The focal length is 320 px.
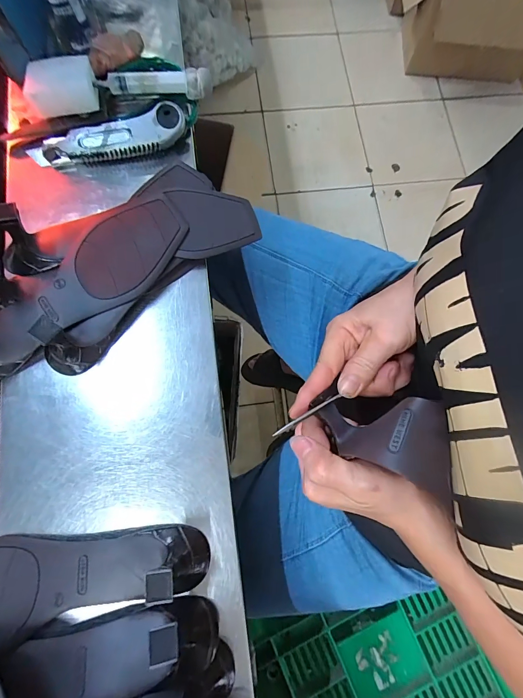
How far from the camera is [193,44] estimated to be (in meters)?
1.30

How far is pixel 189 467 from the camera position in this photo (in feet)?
0.96

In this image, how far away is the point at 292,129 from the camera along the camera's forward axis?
55.51 inches

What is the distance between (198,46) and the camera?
1.33 m

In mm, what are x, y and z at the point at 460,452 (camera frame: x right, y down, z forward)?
(108, 56, 176)

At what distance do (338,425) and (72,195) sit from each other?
357mm

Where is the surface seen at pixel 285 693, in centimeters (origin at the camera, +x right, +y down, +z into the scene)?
(3.3, 47.5, 44.8)

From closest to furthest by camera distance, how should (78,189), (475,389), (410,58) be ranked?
(475,389), (78,189), (410,58)

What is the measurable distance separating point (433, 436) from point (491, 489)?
3.9 cm

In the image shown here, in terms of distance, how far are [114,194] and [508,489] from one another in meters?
0.41

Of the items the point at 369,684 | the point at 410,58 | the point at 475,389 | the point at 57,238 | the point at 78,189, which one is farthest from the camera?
the point at 410,58

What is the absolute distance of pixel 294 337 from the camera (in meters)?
0.44

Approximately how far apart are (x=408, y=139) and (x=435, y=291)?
1584 mm

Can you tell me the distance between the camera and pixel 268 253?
1.444ft

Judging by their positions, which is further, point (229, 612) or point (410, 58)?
point (410, 58)

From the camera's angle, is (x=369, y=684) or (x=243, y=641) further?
(x=369, y=684)

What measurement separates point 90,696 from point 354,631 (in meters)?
0.39

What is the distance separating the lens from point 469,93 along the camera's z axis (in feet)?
4.78

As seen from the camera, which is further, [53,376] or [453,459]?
[53,376]

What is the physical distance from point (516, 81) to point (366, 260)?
1829 millimetres

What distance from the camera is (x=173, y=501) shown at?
0.934ft

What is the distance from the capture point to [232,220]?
339 millimetres

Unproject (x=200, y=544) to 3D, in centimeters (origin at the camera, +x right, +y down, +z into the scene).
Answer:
(-5.1, 16.3, 27.1)
